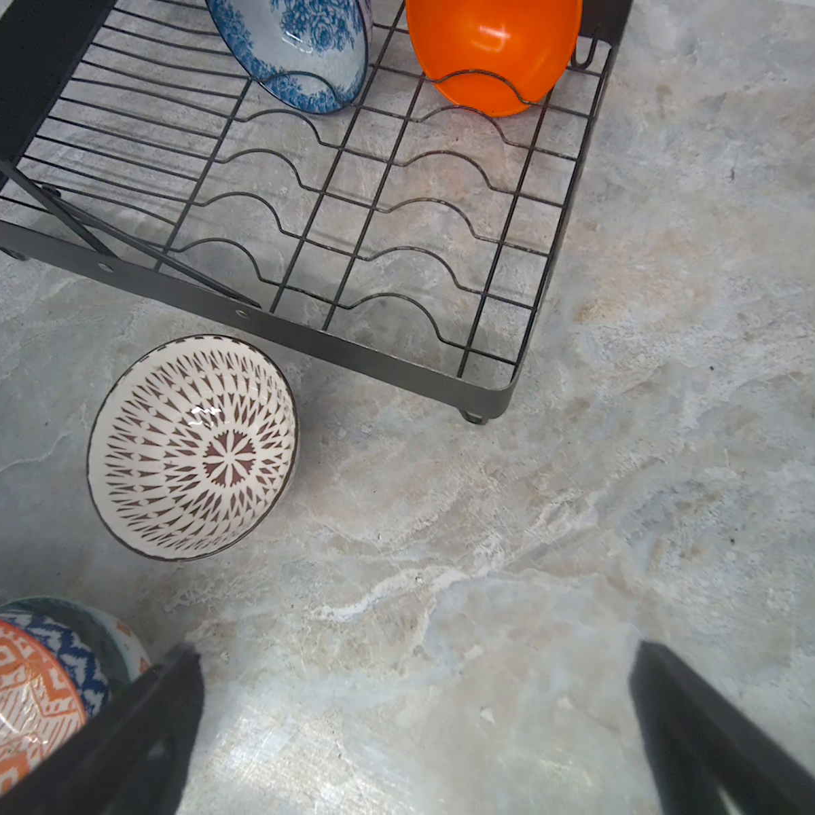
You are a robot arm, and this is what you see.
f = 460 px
How much should the claw move across and up or down to aim at the plain orange bowl seen at (492,56)? Reply in plain English.
Answer: Getting the TCP in line with the plain orange bowl seen at (492,56) takes 2.2 inches right and 5.9 inches up.
How should the jaws travel relative to themselves to get to the blue-patterned white bowl seen at (295,49)? Reply in plain English.
Answer: In the tool frame, the blue-patterned white bowl seen at (295,49) is offset from the fingertips by 3.5 inches left, 6.2 inches up and 14.1 inches forward.
How far does the arm still need to advance before the fingertips are even with the plain orange bowl seen at (492,56)? Reply in plain English.
Answer: In the pointing direction, the distance still to close between the jaws and the plain orange bowl seen at (492,56) is 12.6 inches.
